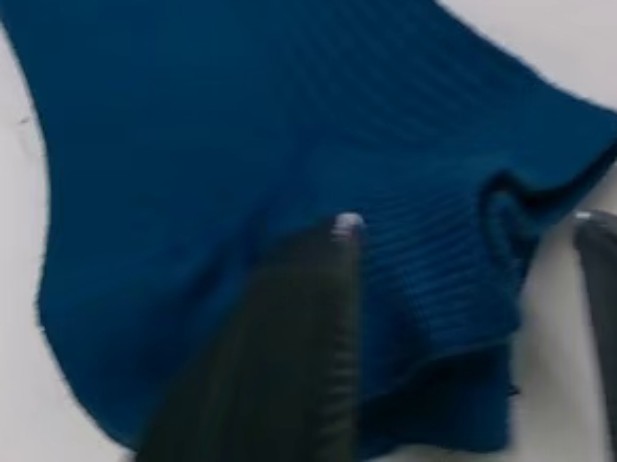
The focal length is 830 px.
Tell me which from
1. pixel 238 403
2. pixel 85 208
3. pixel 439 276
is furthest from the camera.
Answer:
pixel 85 208

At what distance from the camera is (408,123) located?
5.65 inches

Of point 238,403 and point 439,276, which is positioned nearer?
point 238,403

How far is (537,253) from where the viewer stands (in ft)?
0.447

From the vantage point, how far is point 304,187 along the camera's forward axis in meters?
0.140

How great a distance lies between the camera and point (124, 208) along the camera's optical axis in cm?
14.5

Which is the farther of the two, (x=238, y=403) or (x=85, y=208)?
(x=85, y=208)

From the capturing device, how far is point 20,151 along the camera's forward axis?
0.554ft

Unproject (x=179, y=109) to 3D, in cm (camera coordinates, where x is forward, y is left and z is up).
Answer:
(15.5, 2.4, 2.2)

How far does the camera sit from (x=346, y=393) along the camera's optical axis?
7.7cm

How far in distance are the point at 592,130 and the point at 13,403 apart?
10.5cm

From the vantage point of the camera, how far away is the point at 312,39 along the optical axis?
157 mm

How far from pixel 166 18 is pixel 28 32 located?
0.097ft

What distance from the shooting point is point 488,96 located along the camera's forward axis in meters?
0.143

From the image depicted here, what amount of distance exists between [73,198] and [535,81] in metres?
0.084

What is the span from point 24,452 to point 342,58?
0.279ft

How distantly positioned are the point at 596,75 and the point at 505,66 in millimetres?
22

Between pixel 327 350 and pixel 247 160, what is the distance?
0.260 feet

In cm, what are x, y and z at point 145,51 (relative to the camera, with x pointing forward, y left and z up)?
(16.3, 3.2, 3.5)

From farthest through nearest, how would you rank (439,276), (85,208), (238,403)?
(85,208), (439,276), (238,403)

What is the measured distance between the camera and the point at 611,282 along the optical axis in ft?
0.288

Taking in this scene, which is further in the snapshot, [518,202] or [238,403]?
[518,202]

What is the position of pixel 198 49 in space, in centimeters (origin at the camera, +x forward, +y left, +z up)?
(16.1, 2.1, 3.5)
